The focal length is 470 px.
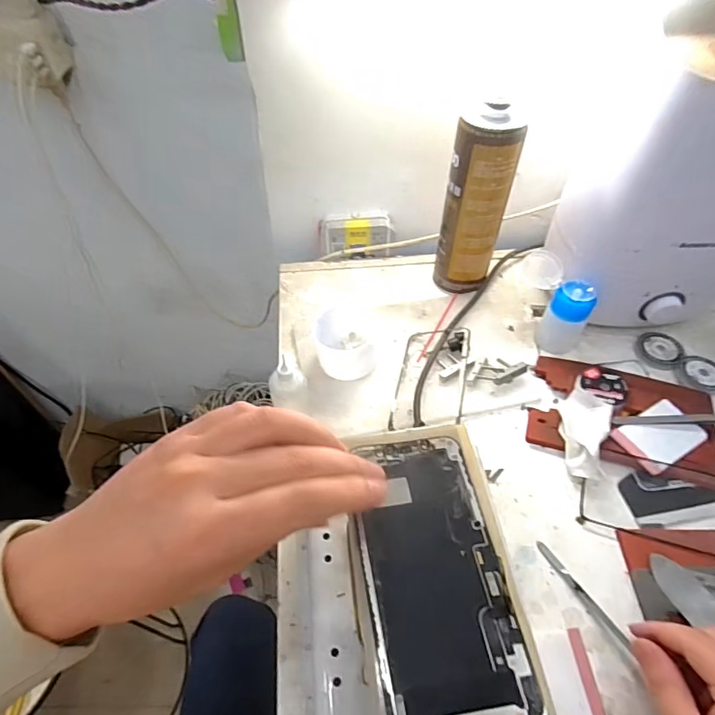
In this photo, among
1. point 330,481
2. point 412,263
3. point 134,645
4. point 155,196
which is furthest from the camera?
point 134,645

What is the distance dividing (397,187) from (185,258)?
412mm

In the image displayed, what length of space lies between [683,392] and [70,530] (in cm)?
54.3

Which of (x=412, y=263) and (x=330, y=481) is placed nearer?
(x=330, y=481)

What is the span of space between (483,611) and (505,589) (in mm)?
16

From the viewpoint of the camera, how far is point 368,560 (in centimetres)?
24.0

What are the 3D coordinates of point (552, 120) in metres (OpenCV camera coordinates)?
(0.198, -0.240, 0.505)

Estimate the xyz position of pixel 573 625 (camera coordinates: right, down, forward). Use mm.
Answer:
(166, 207, 356)

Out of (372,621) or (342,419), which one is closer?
(372,621)

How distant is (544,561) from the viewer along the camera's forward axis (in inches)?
15.25

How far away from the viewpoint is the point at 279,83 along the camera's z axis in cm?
50.9

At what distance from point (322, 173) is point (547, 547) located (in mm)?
473

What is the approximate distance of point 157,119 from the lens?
695mm

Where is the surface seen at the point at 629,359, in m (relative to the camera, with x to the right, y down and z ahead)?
(0.298, 0.003, 0.529)

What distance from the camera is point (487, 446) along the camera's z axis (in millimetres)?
460

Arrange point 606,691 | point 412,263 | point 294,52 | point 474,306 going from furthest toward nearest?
1. point 412,263
2. point 474,306
3. point 294,52
4. point 606,691

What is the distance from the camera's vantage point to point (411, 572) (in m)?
0.239

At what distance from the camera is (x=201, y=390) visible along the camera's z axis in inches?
43.28

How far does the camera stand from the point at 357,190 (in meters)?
0.604

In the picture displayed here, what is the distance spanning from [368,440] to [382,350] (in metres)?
0.249

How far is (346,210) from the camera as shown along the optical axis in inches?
24.44

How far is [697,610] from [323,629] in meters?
0.287

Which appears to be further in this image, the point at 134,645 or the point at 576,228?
the point at 134,645
